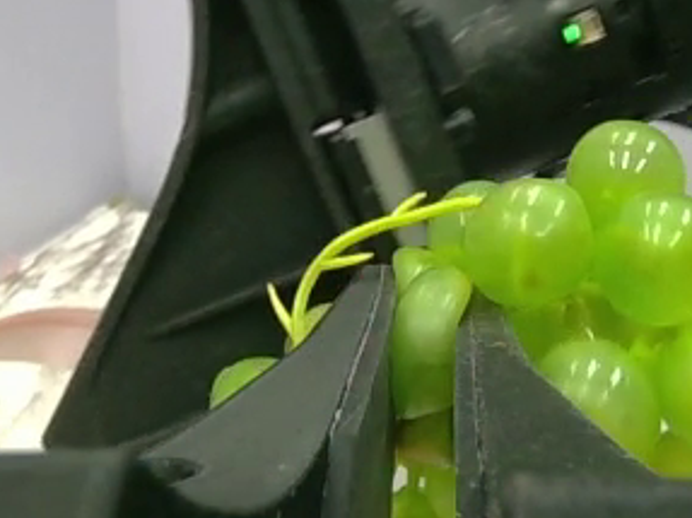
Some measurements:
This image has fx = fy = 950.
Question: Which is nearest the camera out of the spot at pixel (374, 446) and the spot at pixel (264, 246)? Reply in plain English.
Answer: The spot at pixel (374, 446) is closest.

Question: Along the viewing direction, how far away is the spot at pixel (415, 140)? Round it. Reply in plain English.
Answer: It's about 19cm away.

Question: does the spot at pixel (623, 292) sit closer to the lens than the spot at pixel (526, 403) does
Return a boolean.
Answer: False

